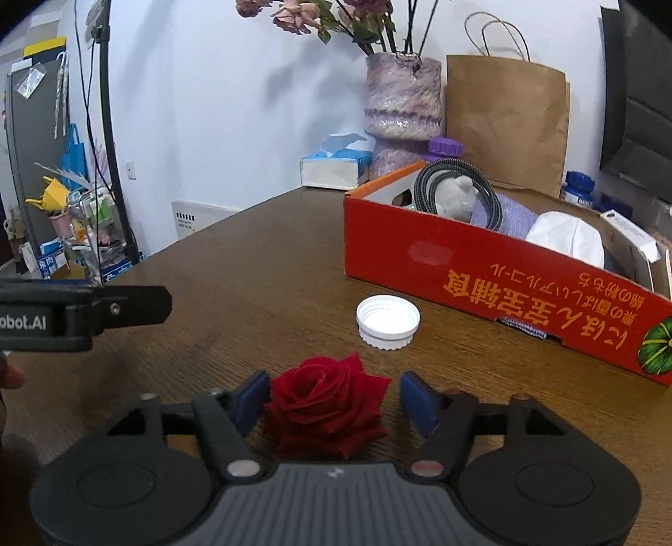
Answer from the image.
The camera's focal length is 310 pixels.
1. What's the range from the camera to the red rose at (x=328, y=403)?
0.118 m.
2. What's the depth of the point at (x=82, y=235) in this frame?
1.182 m.
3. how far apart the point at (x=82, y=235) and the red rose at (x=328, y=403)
1.731 m.
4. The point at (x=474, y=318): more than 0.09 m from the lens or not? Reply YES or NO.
YES.
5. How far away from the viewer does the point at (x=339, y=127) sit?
0.587 m.
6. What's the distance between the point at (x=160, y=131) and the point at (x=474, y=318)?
1.185 m.
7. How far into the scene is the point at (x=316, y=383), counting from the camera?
0.125 m.
